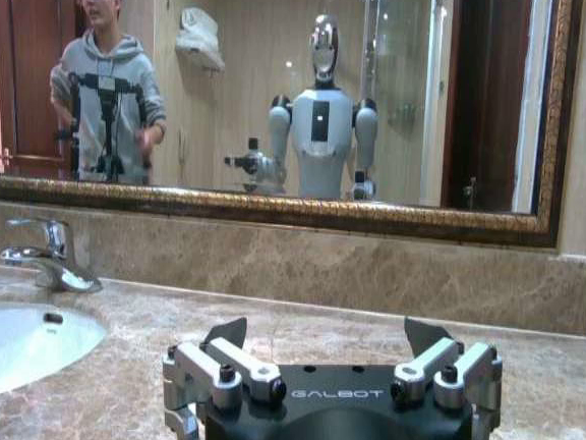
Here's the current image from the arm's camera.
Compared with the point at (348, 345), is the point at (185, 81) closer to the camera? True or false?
False.
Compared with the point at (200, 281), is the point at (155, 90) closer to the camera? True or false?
False.
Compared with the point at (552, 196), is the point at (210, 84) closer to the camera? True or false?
False.
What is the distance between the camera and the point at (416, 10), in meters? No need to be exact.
About 2.1m from the camera.
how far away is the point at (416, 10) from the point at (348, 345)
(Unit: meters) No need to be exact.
Around 2.1m, point to point.
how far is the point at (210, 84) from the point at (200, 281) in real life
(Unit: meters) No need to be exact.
Looks like 2.2m.
